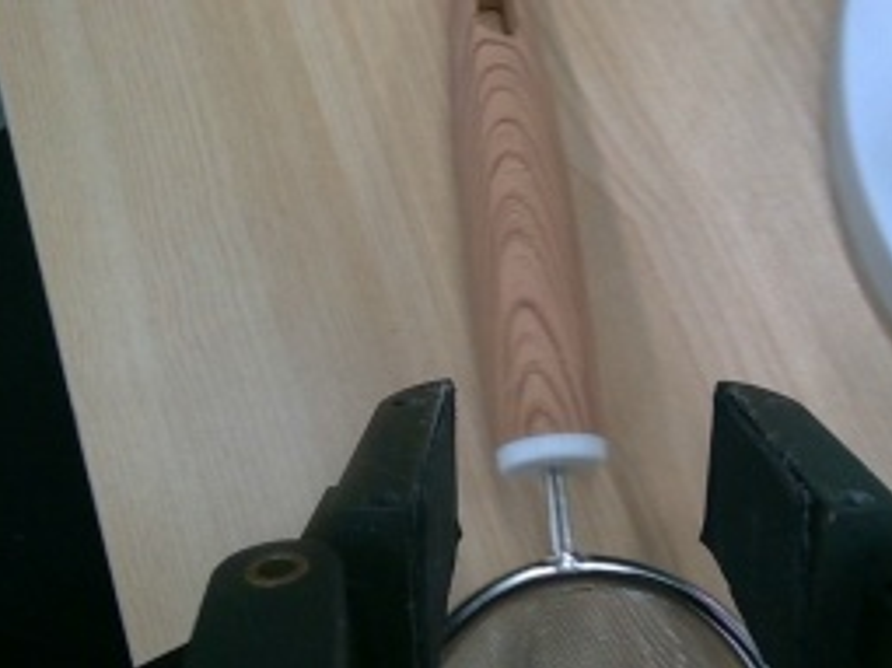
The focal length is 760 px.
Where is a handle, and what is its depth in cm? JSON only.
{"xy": [529, 295], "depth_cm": 13.8}
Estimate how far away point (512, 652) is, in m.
0.15
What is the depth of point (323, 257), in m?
0.18
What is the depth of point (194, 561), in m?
0.17
